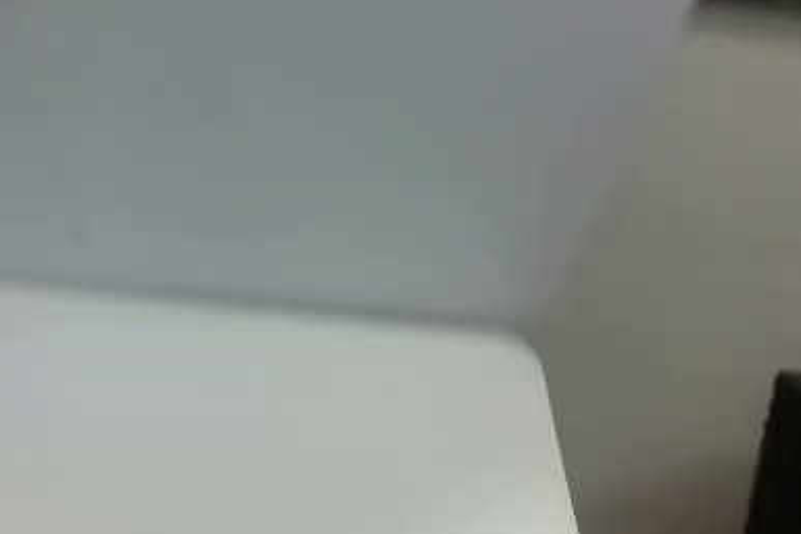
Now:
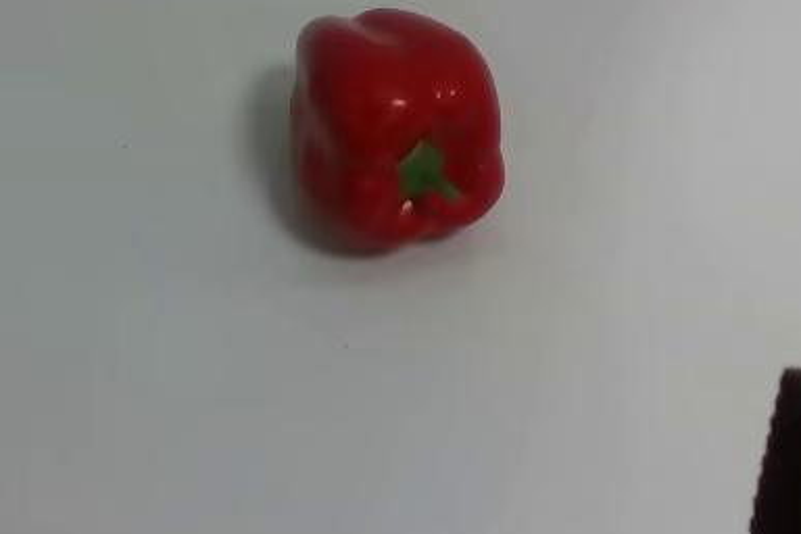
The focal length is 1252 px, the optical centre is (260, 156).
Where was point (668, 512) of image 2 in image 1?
out of view
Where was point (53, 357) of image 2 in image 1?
out of view
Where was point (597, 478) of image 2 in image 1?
out of view
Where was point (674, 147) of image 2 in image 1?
out of view
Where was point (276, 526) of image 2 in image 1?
out of view
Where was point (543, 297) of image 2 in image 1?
out of view
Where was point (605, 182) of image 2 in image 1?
out of view
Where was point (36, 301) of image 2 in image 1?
out of view
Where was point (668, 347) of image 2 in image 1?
out of view
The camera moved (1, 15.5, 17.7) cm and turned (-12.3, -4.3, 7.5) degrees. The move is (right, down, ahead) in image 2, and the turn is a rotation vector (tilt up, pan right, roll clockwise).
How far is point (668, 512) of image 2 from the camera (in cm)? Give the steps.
Match in image 1: out of view, so can't triangulate
Estimated depth ≈ 38.9 cm
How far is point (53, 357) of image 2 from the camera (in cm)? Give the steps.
Match in image 1: out of view, so can't triangulate
Estimated depth ≈ 42.7 cm
